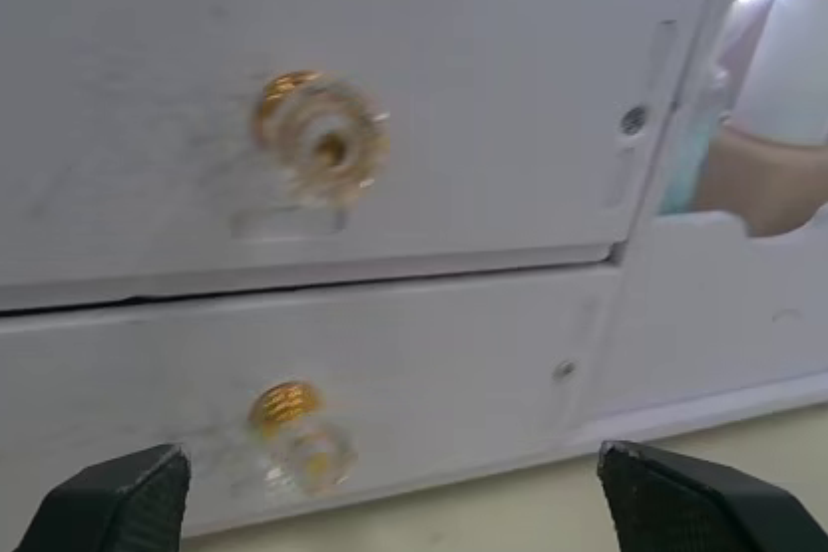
Q: Edge to edge, how wide is the small gold knob seen at (315, 124)?
A: 0.6 inches
Q: I'd like the distance from the camera to the small gold knob seen at (315, 124).
A: 4.7 inches
